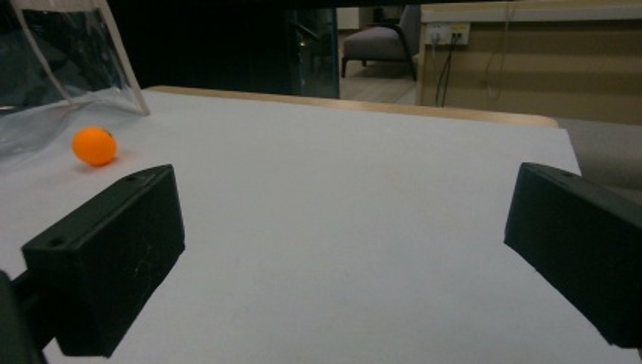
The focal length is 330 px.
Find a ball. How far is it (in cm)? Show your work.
Location: (94, 147)
Edge pixels: (95, 126), (95, 166)
Span in pixels = 166 - 126 = 40 px
Real span: about 4.2 cm
Depth = focal length * real span / span in pixels = 330 * 4.2 / 40 = 34.6 cm
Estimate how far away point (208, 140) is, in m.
0.395
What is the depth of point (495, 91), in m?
1.394
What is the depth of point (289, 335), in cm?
16.2
